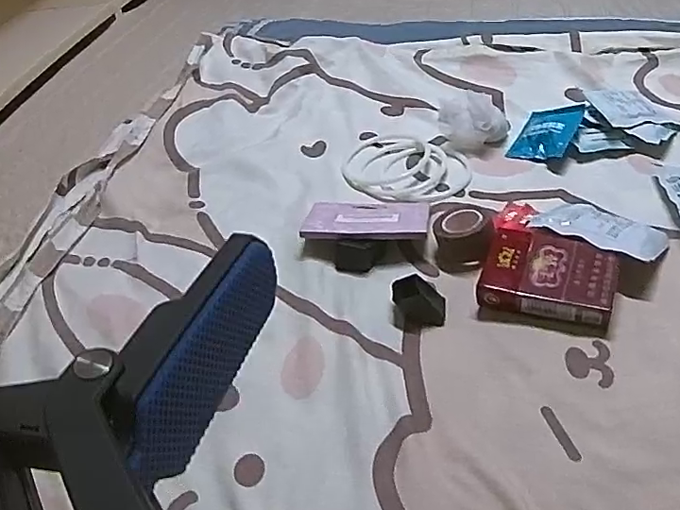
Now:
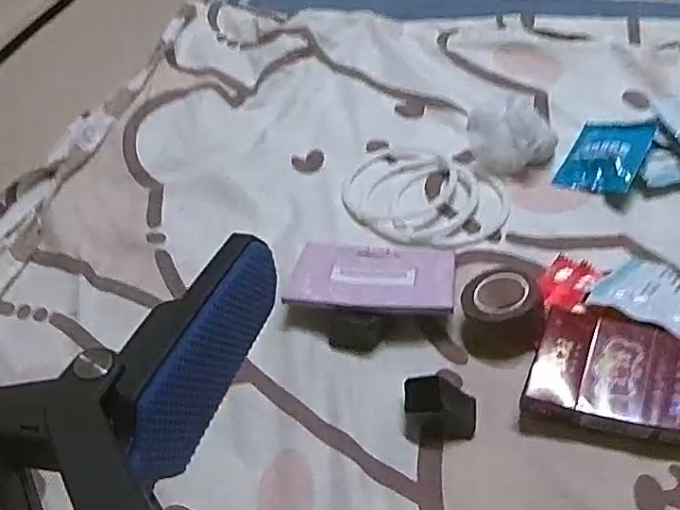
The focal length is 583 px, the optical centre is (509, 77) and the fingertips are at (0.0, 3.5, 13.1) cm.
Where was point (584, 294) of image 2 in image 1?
[525, 222]
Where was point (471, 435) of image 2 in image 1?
[442, 323]
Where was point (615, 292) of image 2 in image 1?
[547, 219]
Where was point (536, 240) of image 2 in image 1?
[492, 194]
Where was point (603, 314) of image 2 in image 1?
[537, 231]
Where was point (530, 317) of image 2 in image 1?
[482, 234]
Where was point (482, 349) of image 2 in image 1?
[448, 265]
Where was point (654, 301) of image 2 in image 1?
[576, 224]
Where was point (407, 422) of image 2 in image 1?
[394, 314]
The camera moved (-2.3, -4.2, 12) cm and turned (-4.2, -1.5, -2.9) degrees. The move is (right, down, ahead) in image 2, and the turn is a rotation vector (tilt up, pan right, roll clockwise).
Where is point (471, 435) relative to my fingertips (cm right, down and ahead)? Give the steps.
In image 1: (442, 323)
Lens distortion: too large to triangulate
Depth ≈ 23.8 cm
Right of the camera ≈ -1.8 cm
Down from the camera ≈ 17.0 cm
Offset = (right, down, depth) - fingertips = (-1.8, 17.0, 23.8) - (0.0, 3.5, 13.1) = (-1.8, 13.5, 10.7) cm
Would the fingertips close on that exact spot? no
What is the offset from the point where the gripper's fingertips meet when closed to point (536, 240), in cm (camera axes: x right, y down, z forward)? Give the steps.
In image 1: (492, 194)
Lens distortion: small
Without the rotation = (492, 194) rotated by (4.2, 1.5, 2.9) degrees = (503, 149)
Disparity in y = 149 - 240 = -91 px
Pixels from centre = 149 - 77 = 72 px
Depth = (focal length × move down - pixels from centre × move ahead) / disparity = (583 × (-4.2) - 72 × 12) / (-91) = (-2448.6 - 864) / (-91) = -3312.6 / (-91) = 36.4 cm
Right of the camera ≈ 1.8 cm
Down from the camera ≈ 10.5 cm
Offset = (right, down, depth) - fingertips = (1.8, 10.5, 36.4) - (0.0, 3.5, 13.1) = (1.8, 7.0, 23.3) cm
Would the fingertips close on that exact spot? no
